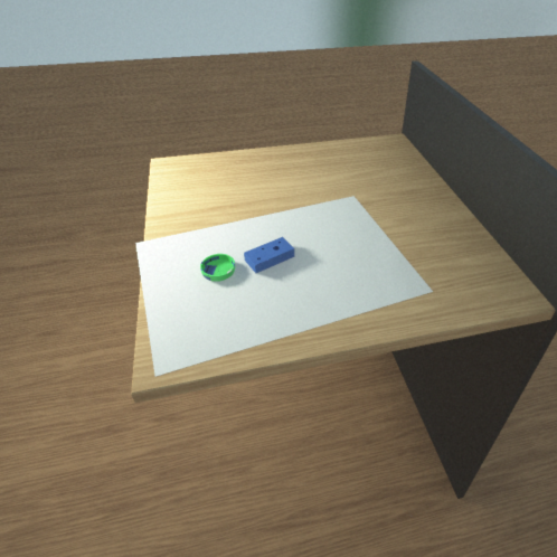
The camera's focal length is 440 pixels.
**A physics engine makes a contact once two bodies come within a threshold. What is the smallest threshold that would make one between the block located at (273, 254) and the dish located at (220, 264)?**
23 millimetres.

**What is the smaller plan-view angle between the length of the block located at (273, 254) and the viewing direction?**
62 deg.

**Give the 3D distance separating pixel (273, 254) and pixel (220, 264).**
113 millimetres.

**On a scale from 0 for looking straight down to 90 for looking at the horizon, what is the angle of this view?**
46 deg.

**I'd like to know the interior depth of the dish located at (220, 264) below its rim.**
13 millimetres.

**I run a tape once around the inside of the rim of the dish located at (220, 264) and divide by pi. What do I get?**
65 millimetres.

